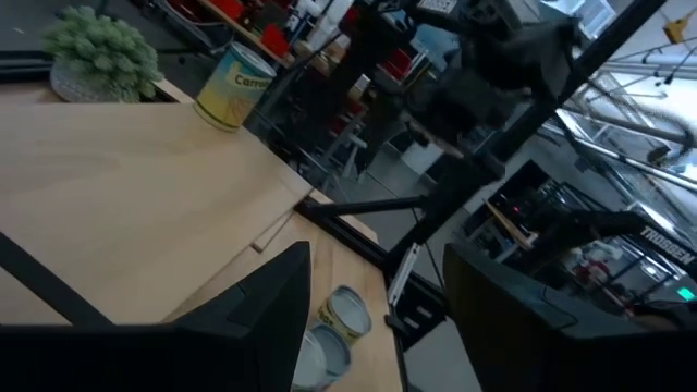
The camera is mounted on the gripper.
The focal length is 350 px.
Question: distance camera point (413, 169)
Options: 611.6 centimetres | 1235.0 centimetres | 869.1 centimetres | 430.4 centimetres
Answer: 430.4 centimetres

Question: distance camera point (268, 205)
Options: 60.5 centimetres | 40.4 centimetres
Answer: 40.4 centimetres

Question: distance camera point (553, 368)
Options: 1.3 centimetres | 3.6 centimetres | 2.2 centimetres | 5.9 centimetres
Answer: 5.9 centimetres

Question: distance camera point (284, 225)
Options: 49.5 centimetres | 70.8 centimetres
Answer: 70.8 centimetres

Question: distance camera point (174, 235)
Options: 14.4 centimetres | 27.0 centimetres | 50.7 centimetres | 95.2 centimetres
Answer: 27.0 centimetres

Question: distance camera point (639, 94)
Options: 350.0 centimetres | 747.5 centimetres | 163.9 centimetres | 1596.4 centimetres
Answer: 350.0 centimetres

